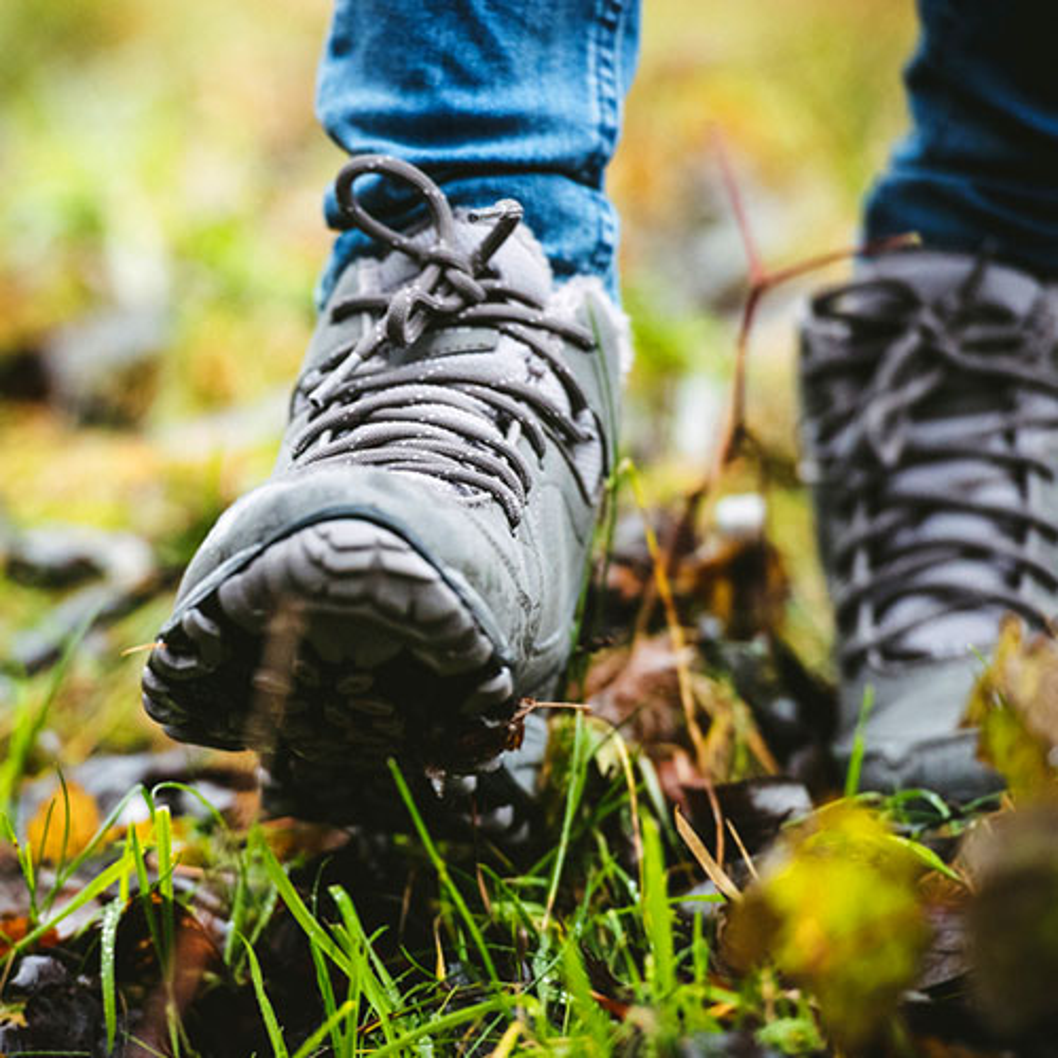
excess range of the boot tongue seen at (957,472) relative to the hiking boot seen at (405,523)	23.3 cm
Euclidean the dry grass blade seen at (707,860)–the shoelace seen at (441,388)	16.4 cm
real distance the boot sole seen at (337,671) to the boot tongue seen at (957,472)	32.4 cm
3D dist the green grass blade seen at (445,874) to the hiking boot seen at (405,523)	10.8 cm
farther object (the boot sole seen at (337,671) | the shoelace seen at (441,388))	the shoelace
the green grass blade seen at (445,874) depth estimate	46.8 cm
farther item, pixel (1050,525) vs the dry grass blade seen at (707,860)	pixel (1050,525)
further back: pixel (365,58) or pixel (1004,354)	pixel (1004,354)
